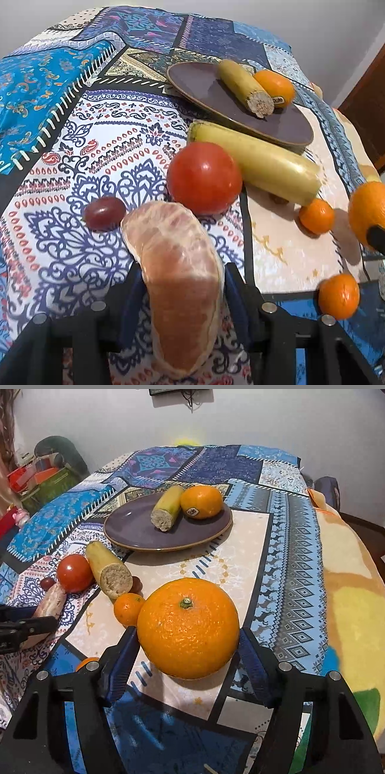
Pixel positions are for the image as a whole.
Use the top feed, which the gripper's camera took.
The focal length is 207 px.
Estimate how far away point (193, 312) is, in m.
0.089
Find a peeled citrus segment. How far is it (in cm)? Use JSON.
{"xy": [177, 267], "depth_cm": 9.8}
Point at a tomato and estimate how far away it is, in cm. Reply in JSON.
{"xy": [204, 177], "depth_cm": 11.5}
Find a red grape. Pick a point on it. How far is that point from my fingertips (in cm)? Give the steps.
Where the fingertips would meet: at (184, 269), depth ≈ 13.1 cm
Red grape: at (104, 211), depth ≈ 11.9 cm
Ahead = object depth - fingertip depth = 11.9 - 13.1 = -1.2 cm
Right of the fingertips ≈ -4.9 cm
Down from the fingertips ≈ -3.7 cm
Total distance = √(ahead² + right² + down²) = √((-1.2)² + (-4.9)² + (-3.7)²) = 6.3 cm
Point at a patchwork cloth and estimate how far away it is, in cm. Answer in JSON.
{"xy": [17, 133], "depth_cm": 13.2}
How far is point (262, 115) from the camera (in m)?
0.203
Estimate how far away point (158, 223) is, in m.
0.115
